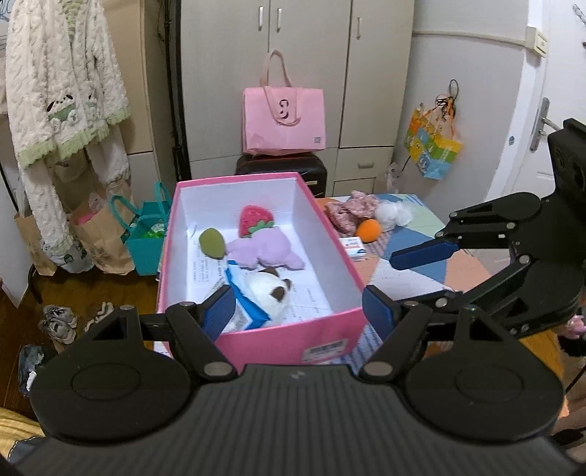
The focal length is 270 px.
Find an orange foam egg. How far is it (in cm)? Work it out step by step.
Position in the image: (369, 230)
Endpoints: (361, 239), (378, 222)
Size in pixels = sqrt((378 - 361)^2 + (239 - 222)^2) = 24 px
Real size: about 4.4 cm
Depth = focal length * real size / size in pixels = 270 * 4.4 / 24 = 49.5 cm
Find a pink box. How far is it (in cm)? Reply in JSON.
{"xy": [204, 204], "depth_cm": 44.6}
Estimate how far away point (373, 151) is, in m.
1.352
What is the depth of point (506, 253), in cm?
105.2
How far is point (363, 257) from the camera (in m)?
0.450
